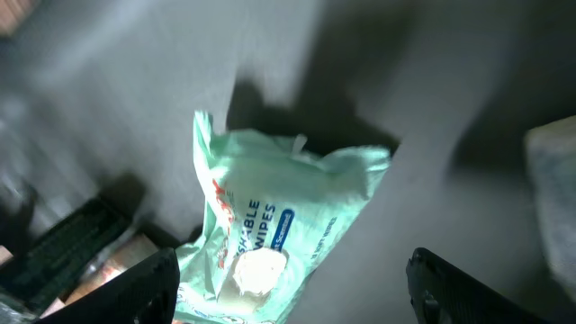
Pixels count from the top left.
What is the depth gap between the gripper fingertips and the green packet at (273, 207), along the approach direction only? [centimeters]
1.1 centimetres
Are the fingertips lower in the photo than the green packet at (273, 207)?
Yes
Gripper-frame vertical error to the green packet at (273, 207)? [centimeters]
Up 1.5 centimetres
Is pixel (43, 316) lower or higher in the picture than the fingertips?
Lower
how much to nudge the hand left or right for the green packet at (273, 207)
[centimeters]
Left 0.5 centimetres
